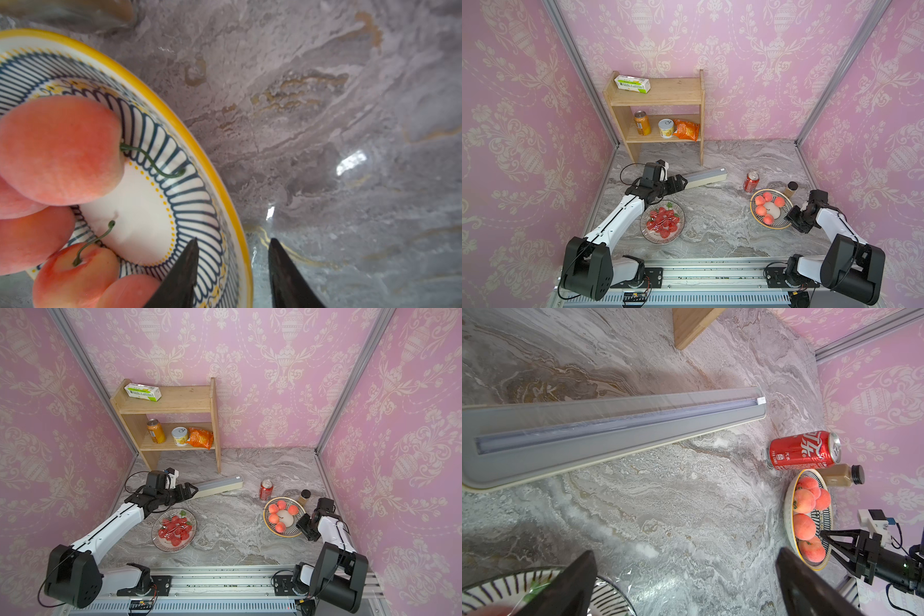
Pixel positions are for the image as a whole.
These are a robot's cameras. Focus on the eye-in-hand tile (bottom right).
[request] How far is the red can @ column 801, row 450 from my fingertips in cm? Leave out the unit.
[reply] 34.3
